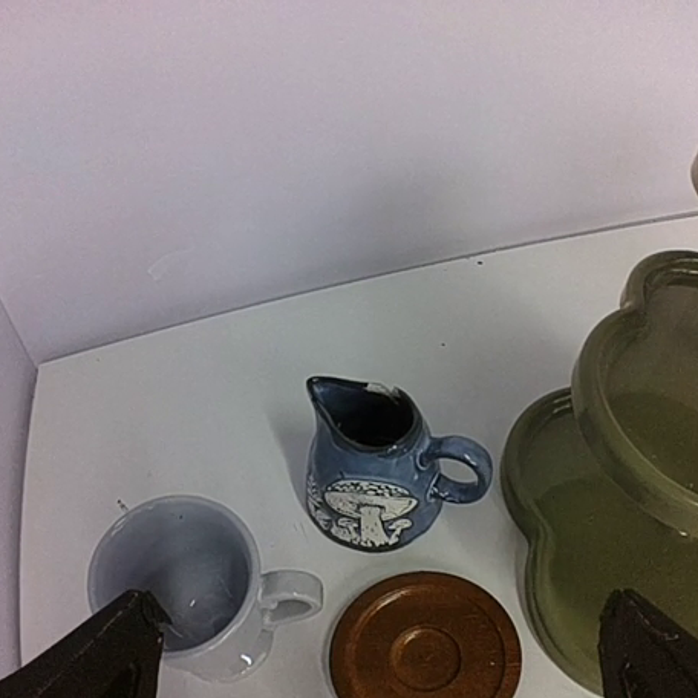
Should a stitched panorama frame go on the right or left edge to reveal more space on the side of the gripper opposite the white mug?
=> Right.
Pulling the white mug toward the side edge of the photo it's farthest from: left or right?
=> Right.
